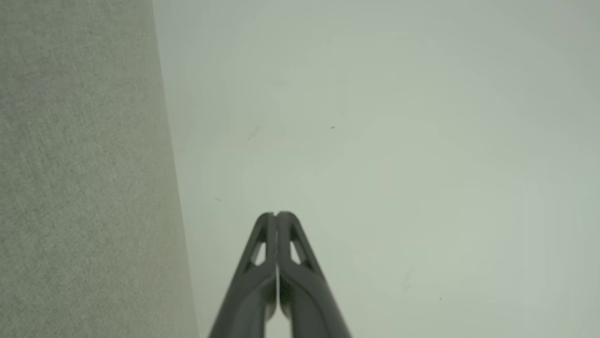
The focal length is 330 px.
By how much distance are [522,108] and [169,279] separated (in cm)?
60.2

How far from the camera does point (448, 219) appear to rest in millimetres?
655

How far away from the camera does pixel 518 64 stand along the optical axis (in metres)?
0.546

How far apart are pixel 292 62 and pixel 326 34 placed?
69mm

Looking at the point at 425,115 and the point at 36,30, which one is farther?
the point at 425,115

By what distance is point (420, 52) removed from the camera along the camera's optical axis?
1.763ft

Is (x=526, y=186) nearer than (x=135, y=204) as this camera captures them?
No

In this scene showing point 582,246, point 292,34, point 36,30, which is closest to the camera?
point 36,30

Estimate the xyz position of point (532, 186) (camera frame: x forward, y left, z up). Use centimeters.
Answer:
(62.8, -42.4, -3.2)

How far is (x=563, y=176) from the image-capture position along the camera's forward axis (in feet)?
2.033

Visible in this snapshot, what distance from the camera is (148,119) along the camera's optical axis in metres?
0.264

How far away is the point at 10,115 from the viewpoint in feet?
0.408

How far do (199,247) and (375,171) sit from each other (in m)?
0.388

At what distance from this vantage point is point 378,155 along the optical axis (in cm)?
60.8

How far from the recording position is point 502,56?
541 millimetres

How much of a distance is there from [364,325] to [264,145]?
0.489 meters

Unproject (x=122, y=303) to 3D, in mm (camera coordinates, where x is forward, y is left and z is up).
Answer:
(211, 123, -93)

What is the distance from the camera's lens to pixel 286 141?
1.954ft

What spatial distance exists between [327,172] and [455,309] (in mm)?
434

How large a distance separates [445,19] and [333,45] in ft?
0.568

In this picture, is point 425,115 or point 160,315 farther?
point 425,115

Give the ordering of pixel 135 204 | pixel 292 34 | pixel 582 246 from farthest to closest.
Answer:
pixel 582 246, pixel 292 34, pixel 135 204

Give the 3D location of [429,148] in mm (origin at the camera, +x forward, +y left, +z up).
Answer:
(601, -227, 37)
